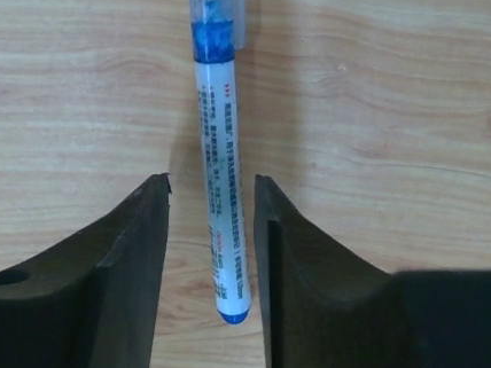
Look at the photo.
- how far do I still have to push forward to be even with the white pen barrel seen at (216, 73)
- 0.016m.
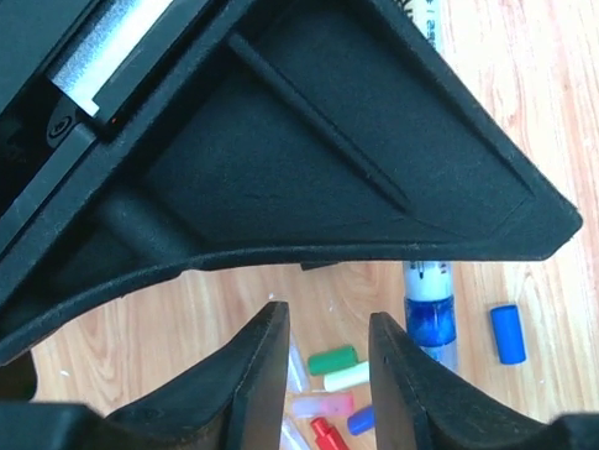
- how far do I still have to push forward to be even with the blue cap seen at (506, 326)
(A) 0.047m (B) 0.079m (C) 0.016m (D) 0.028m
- (B) 0.079m
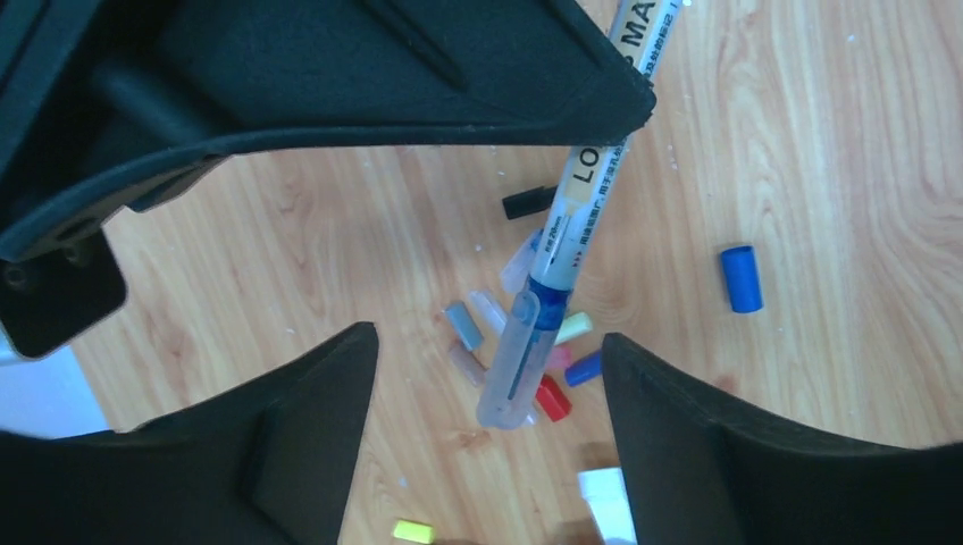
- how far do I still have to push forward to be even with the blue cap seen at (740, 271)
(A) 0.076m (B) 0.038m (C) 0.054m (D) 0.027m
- (A) 0.076m
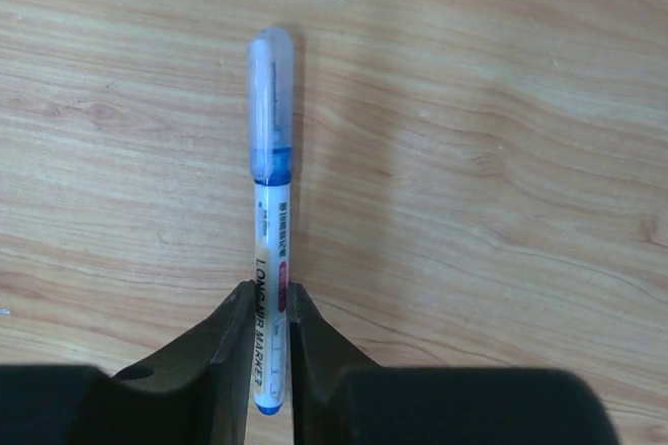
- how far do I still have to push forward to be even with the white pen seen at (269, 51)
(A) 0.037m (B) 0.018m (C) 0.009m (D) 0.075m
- (A) 0.037m
